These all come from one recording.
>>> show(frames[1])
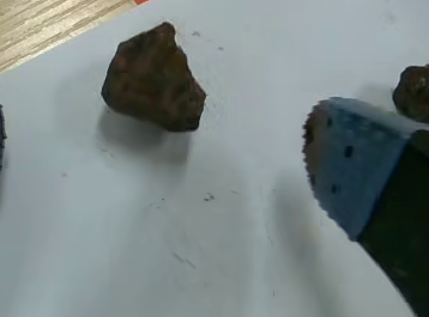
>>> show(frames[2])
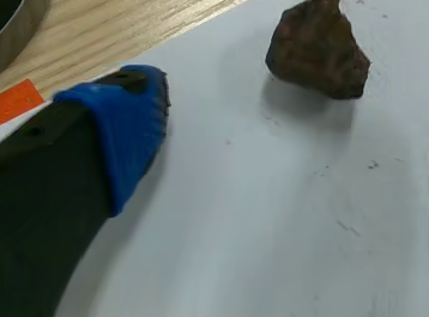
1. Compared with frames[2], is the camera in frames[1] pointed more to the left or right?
right
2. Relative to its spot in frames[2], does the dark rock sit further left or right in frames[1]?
left
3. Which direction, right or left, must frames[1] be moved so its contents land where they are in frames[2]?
right
